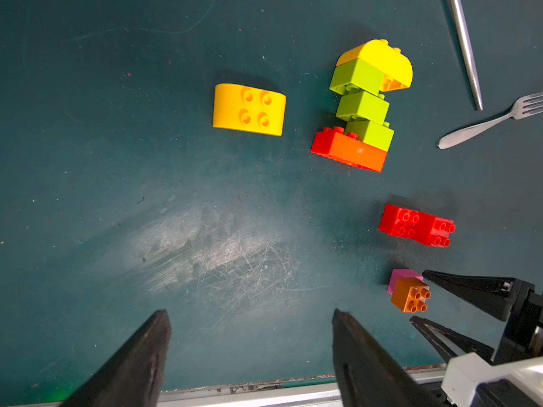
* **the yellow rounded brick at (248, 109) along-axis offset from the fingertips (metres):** 0.13
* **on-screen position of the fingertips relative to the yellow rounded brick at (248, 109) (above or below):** below
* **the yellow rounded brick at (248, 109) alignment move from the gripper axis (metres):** left by 0.00, up by 0.06
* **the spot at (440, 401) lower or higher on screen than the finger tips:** lower
